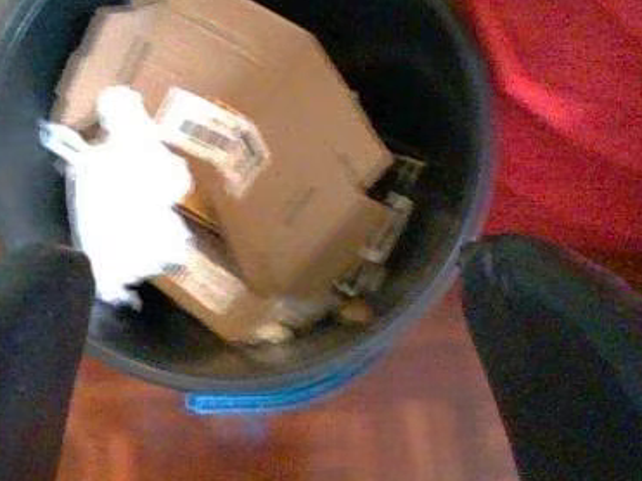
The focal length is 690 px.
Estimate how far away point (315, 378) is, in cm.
40.9
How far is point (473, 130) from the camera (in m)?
0.373
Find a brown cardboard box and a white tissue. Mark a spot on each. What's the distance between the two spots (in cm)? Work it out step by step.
Brown cardboard box: pixel (298, 225), depth ≈ 47.4 cm
White tissue: pixel (125, 182), depth ≈ 49.7 cm
Gap across the image ≈ 12.6 cm
Depth gap = 49.7 - 47.4 = 2.3 cm
Total distance = sqrt(gap across the image^2 + depth gap^2) = sqrt(12.6^2 + 2.3^2) = 12.8 cm
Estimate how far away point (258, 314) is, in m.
0.498
